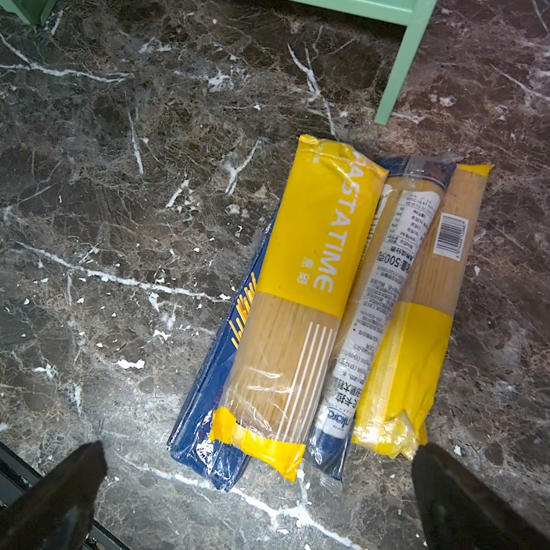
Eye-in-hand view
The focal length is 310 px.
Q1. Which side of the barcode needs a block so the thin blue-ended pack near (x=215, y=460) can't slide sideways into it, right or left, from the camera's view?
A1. Left.

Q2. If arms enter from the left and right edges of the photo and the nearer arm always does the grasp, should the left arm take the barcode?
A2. No.

